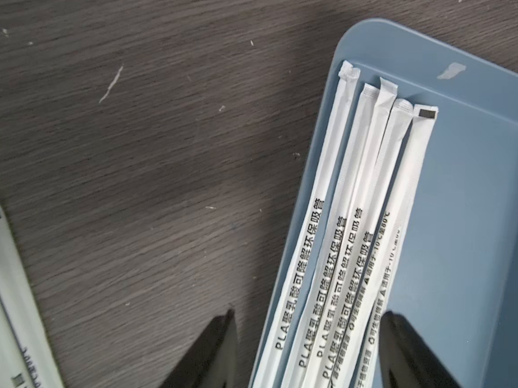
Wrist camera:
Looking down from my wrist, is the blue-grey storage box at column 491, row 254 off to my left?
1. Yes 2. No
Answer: 2.
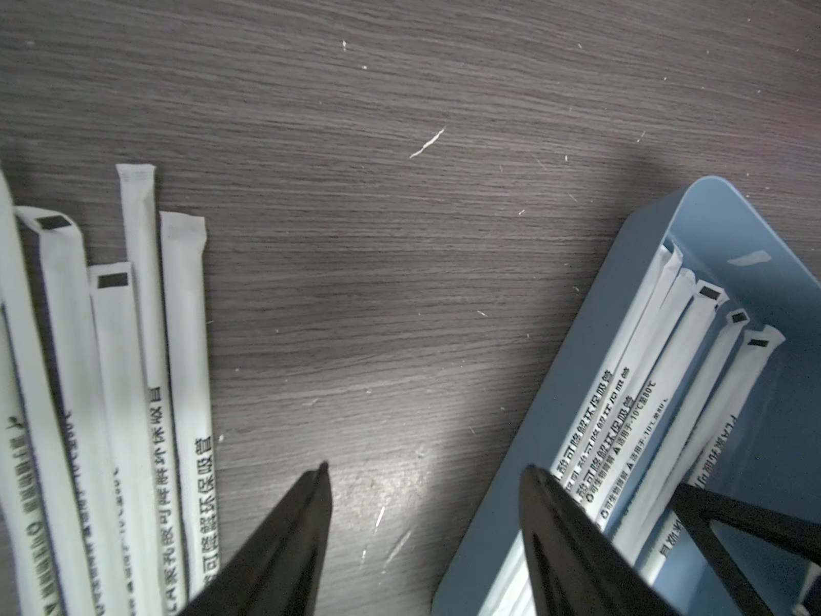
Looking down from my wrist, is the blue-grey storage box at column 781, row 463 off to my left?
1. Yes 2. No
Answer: 2.
